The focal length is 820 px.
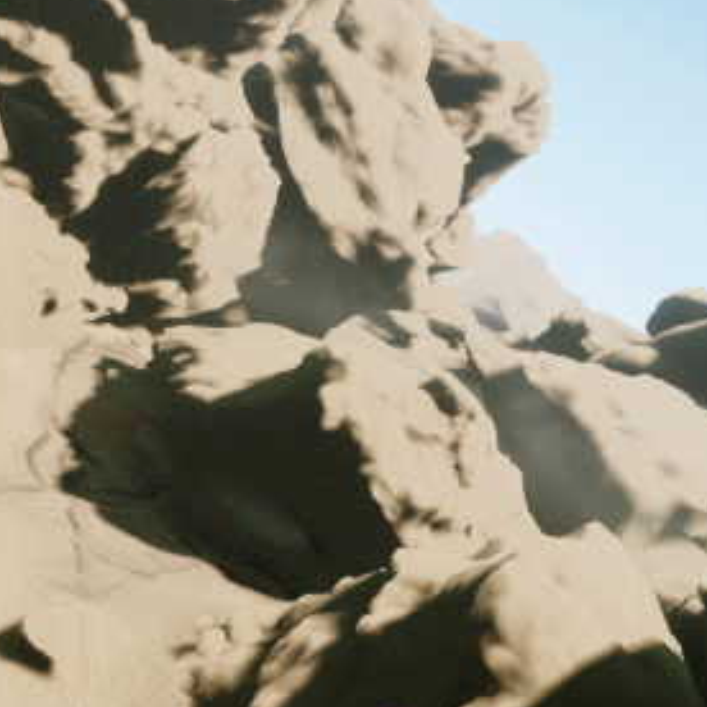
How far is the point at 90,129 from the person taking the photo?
59.2 meters

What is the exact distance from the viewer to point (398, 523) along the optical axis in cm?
4500

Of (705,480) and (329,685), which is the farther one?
(705,480)

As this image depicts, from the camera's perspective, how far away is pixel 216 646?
35.4m

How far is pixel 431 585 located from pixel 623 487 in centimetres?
4331

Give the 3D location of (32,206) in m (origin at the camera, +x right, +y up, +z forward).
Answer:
(-20.49, 10.16, 57.82)

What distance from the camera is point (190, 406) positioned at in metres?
49.1

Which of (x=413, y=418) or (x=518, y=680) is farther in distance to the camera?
(x=413, y=418)

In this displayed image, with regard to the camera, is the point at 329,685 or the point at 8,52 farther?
the point at 8,52

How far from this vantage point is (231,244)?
74340mm

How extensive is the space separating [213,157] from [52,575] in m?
35.6

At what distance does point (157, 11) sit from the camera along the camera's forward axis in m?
60.9

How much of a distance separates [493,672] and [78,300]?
4466cm

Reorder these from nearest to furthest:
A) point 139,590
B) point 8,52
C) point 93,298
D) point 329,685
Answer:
point 329,685 → point 139,590 → point 8,52 → point 93,298

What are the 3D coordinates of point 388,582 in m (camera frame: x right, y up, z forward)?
(1.77, -9.07, 35.10)

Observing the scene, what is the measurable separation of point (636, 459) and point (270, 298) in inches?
1491

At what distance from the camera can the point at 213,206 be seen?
6606 centimetres

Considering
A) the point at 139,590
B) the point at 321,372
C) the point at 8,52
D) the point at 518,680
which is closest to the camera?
the point at 518,680

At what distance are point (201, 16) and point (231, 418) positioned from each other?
32841 millimetres

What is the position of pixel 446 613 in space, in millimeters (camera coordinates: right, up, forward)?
(3704, -9256, 31191)

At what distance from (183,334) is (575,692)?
40.6 meters

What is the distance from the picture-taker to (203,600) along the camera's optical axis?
39340 millimetres

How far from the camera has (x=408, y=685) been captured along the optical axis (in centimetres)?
2880
